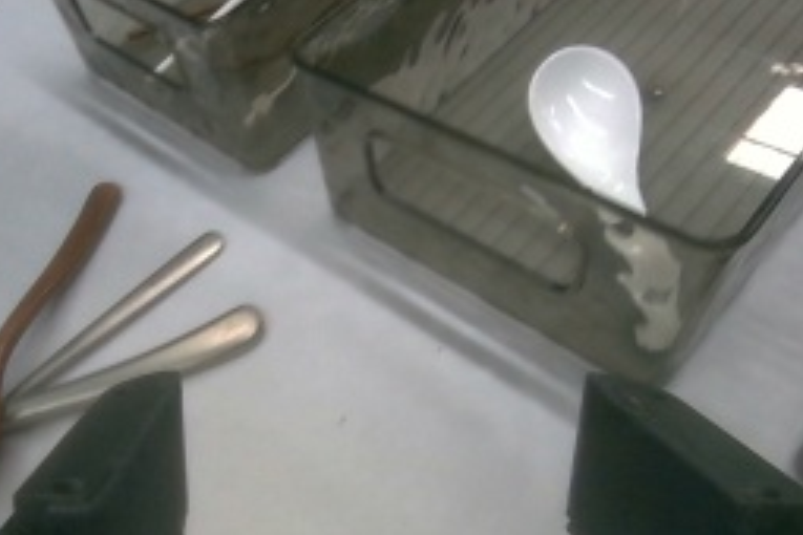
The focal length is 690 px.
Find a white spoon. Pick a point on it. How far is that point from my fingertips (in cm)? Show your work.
Where the fingertips would meet: at (371, 412), depth: about 11.2 cm
White spoon: at (584, 102), depth: about 27.2 cm
Forward = object depth - fingertip depth = 27.2 - 11.2 = 16.0 cm
Right of the fingertips: about 9.8 cm
Down from the fingertips: about -11.4 cm
Total distance = sqrt(forward^2 + right^2 + down^2) = sqrt(16.0^2 + 9.8^2 + (-11.4)^2) = 22.0 cm
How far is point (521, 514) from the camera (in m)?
0.215
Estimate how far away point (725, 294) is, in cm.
20.7
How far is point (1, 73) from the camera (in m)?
0.392
